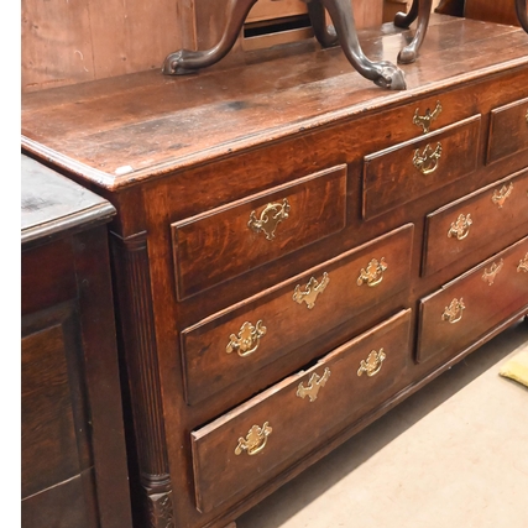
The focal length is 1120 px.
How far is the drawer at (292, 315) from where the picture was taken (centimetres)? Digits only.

245.1

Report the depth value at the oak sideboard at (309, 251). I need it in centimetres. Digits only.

243.8

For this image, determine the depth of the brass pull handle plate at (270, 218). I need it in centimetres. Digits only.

230.3

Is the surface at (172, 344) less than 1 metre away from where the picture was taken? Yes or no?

No.

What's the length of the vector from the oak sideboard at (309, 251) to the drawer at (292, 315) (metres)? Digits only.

0.146

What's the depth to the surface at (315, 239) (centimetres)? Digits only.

242.8

